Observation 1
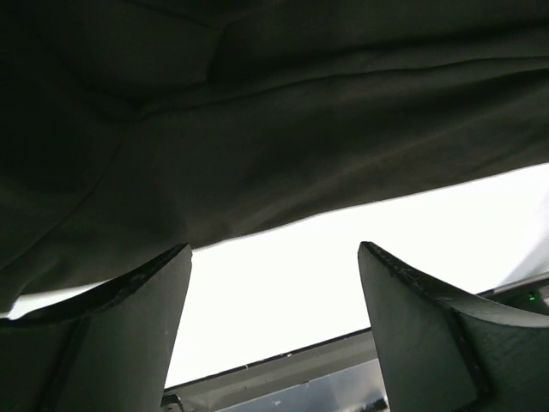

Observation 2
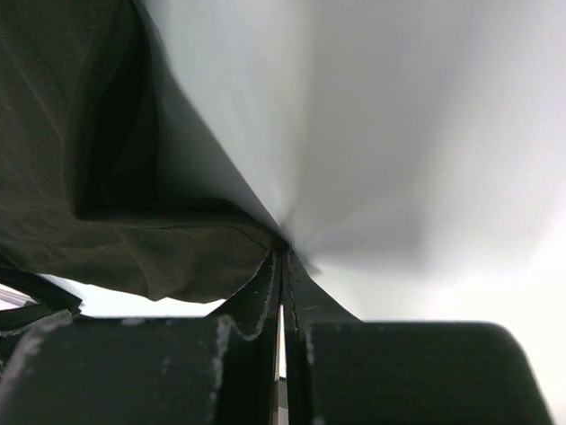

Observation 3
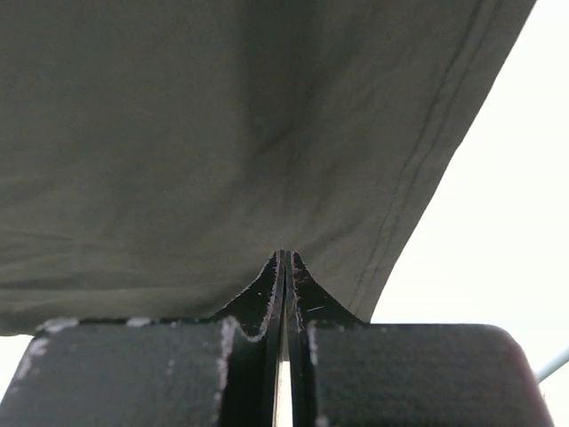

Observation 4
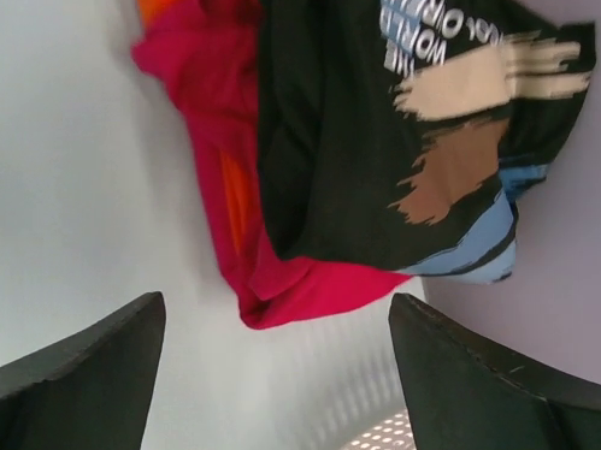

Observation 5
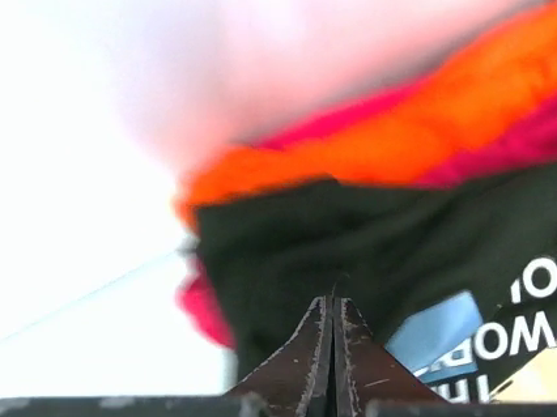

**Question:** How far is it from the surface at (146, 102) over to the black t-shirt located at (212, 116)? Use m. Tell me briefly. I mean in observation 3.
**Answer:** Looks like 0.027 m.

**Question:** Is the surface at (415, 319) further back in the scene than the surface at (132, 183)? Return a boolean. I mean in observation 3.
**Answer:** true

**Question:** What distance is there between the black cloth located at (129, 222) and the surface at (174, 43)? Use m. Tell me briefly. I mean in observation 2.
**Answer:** Roughly 0.080 m in a straight line.

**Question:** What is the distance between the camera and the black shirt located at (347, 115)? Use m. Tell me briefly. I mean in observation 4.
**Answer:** About 0.221 m.

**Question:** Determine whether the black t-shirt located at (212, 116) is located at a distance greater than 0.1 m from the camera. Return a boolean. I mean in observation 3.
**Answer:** true

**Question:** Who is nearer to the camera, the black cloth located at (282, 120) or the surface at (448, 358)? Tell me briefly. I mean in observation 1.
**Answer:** the surface at (448, 358)

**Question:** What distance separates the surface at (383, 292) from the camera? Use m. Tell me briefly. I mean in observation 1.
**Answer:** Roughly 0.117 m from the viewpoint.

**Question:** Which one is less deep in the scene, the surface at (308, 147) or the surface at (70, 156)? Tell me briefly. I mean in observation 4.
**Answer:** That would be the surface at (308, 147).

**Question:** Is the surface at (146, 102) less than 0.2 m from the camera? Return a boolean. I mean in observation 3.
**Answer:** true

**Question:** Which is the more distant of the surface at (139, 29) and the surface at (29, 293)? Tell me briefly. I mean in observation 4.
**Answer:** That would be the surface at (139, 29).

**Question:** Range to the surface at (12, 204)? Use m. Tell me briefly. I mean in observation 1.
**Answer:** The camera is 0.117 m from the surface at (12, 204).

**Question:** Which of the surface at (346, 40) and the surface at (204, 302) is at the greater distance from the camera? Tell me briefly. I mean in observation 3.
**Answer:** The surface at (204, 302), it's more distant.

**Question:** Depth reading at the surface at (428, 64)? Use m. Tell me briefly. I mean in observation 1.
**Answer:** Maybe 0.143 m.

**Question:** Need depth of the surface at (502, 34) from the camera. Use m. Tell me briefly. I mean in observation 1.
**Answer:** Its depth is about 0.146 m.

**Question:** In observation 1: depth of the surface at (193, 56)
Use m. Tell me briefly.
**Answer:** Somewhere near 0.112 m.

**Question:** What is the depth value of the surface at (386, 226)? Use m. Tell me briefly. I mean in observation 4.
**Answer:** 0.223 m, roughly.

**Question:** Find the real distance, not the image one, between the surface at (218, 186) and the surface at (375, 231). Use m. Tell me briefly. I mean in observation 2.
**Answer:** About 0.060 m, straight-line.

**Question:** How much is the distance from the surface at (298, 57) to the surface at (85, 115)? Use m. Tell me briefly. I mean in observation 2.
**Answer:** Around 0.070 m.

